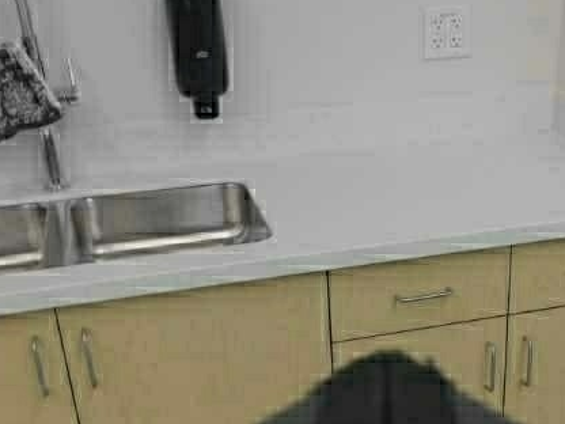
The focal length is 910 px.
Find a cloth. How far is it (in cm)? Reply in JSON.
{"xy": [3, 93], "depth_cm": 160.3}
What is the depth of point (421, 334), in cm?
158.0
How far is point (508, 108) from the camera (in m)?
2.008
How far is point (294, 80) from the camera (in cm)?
184.3
